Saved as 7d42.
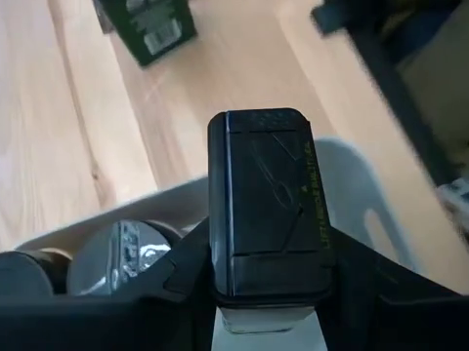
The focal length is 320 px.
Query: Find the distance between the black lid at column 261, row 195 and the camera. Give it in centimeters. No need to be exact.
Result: approx. 8 centimetres
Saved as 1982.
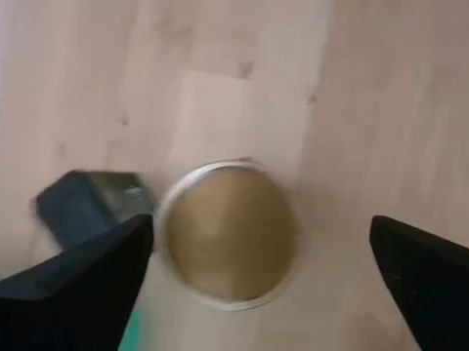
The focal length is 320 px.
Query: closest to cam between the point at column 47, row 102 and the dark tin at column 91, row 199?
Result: the dark tin at column 91, row 199
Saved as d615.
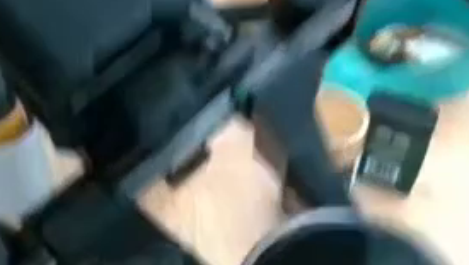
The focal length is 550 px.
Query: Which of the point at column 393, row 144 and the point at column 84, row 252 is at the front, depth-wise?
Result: the point at column 84, row 252
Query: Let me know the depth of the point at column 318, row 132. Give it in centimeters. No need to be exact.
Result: approx. 18 centimetres
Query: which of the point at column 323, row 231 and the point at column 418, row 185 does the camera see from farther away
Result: the point at column 418, row 185
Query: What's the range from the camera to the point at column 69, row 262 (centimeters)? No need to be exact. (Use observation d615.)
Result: approx. 16 centimetres
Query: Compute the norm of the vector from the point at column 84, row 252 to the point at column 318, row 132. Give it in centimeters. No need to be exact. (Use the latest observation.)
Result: approx. 8 centimetres
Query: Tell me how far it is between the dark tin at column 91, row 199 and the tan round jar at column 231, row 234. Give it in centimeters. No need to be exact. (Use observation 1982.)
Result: approx. 7 centimetres
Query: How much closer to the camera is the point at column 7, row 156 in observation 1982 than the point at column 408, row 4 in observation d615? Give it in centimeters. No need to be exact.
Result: 37 centimetres
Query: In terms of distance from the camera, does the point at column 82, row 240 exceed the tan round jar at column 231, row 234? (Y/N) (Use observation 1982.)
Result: Y
